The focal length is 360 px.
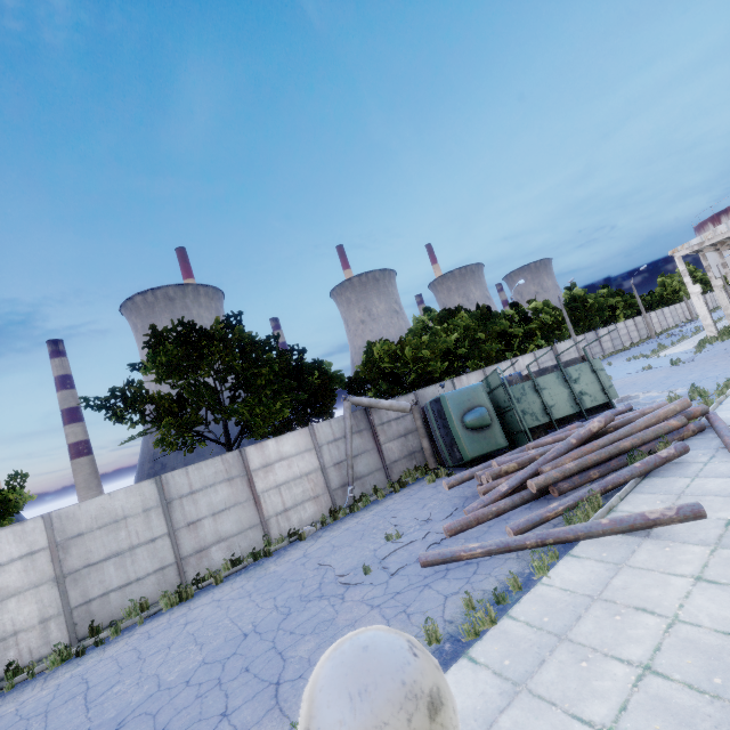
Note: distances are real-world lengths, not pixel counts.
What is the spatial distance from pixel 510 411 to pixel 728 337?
26717 millimetres

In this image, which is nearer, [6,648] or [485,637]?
[485,637]

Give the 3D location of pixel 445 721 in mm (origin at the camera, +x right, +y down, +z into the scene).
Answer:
(144, 640, 656)

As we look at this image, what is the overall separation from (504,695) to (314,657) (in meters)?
3.39

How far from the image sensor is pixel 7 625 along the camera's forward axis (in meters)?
9.76

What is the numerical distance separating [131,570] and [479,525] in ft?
34.9

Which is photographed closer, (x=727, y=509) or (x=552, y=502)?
(x=727, y=509)

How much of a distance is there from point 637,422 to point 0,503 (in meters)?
20.7

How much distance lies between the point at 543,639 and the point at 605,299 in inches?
2633

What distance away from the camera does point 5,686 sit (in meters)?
8.78

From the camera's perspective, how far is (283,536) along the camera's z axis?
13531 millimetres

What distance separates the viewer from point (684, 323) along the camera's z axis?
61.4m

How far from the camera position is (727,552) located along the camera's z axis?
571cm

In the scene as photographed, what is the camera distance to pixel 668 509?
6.88m

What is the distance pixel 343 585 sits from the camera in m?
8.66

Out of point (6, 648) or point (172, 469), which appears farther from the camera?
point (172, 469)

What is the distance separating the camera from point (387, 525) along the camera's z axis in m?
11.6

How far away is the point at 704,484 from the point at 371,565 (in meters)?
7.75

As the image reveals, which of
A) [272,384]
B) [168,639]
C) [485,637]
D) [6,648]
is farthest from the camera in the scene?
[272,384]

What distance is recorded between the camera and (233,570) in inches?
468

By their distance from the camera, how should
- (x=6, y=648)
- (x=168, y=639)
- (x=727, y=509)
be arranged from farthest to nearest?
(x=6, y=648) > (x=168, y=639) > (x=727, y=509)

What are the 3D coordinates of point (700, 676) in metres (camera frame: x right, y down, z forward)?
(3.66, 3.40, 3.98)

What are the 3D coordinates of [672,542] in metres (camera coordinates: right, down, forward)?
(5.38, 3.10, 6.38)
